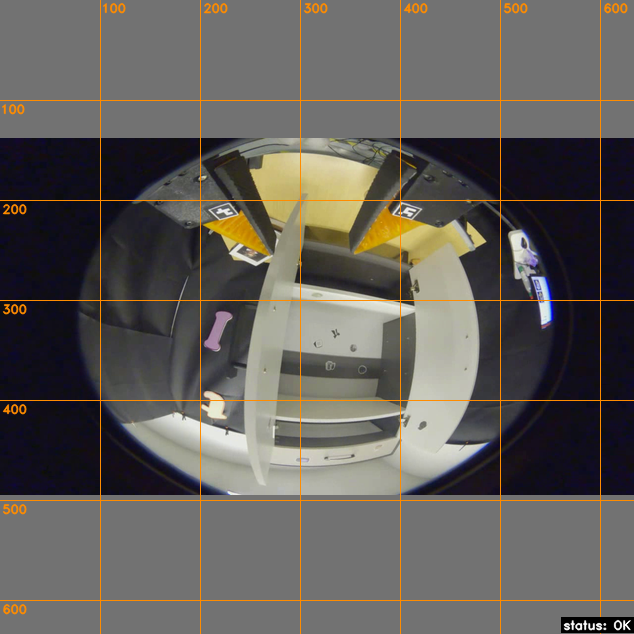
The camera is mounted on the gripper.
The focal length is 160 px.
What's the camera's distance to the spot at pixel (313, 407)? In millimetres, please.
464
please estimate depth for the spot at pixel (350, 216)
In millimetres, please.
487
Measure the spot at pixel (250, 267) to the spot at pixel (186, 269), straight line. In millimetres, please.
508
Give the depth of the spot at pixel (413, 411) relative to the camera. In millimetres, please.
369
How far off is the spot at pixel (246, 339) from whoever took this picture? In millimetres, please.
872
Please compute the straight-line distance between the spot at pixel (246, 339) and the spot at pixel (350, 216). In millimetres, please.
893
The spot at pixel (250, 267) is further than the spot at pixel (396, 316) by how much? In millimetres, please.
370
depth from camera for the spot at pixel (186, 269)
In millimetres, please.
812
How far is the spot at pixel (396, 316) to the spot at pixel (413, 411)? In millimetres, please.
467
